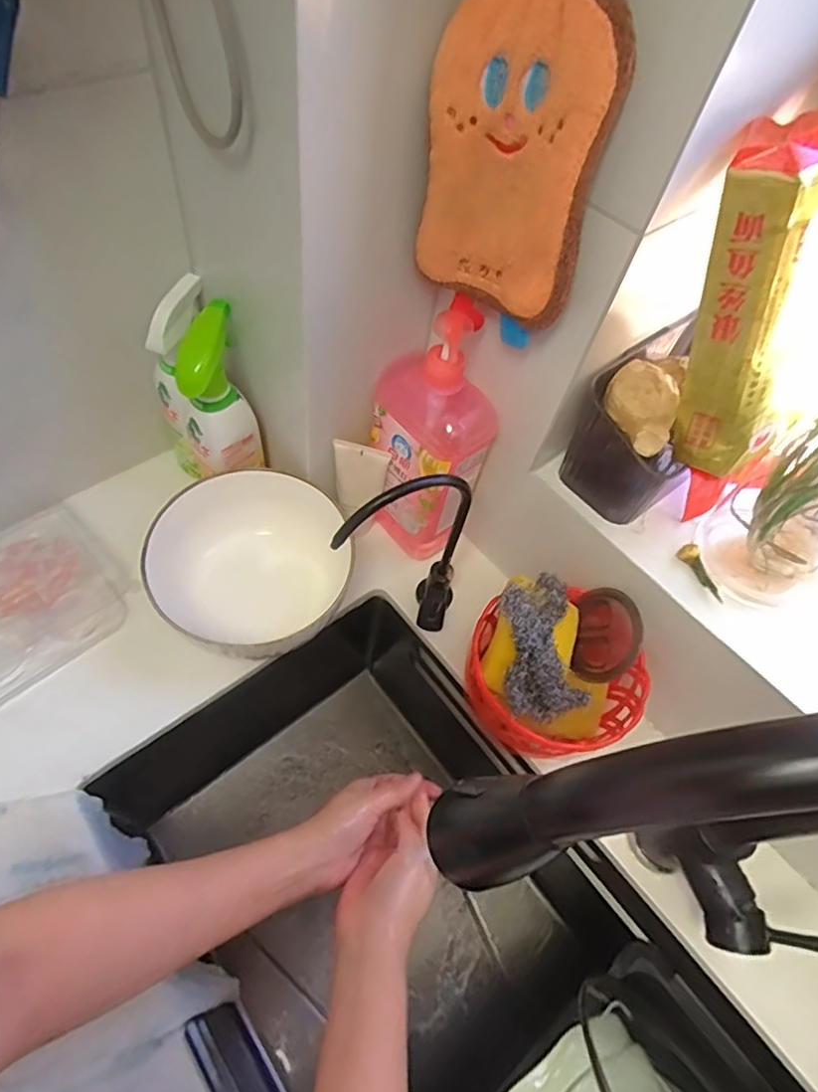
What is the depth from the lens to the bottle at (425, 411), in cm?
58.2
